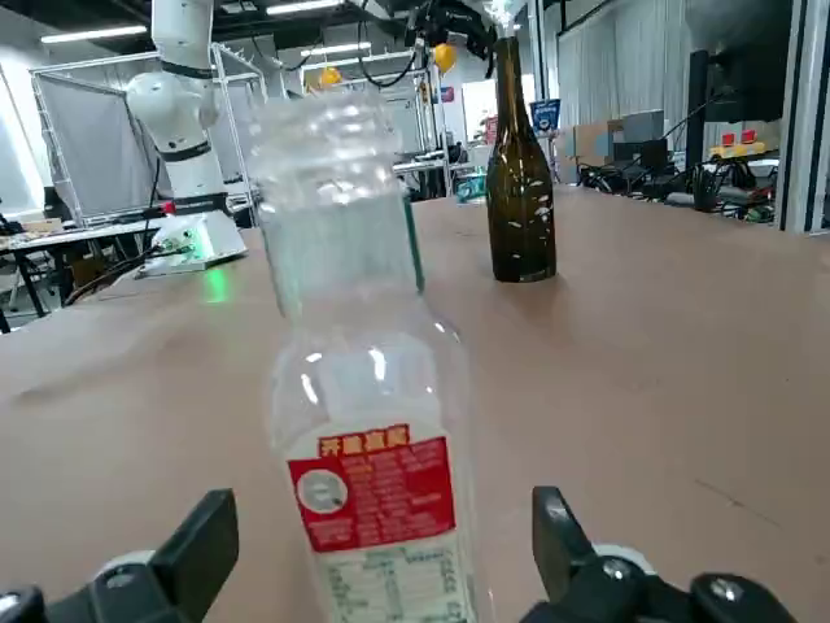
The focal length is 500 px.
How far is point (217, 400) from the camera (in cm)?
44.3
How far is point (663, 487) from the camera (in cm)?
26.3
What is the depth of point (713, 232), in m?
0.770
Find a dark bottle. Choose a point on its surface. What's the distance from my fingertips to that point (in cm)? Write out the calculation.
Where the fingertips would meet: pixel (389, 489), depth ≈ 15.6 cm
Dark bottle: pixel (520, 187), depth ≈ 62.3 cm
Forward = object depth - fingertip depth = 62.3 - 15.6 = 46.7 cm
Right of the fingertips ≈ 13.8 cm
Down from the fingertips ≈ -21.1 cm
Straight-line distance = √(forward² + right² + down²) = √(46.7² + 13.8² + (-21.1)²) = 53.1 cm
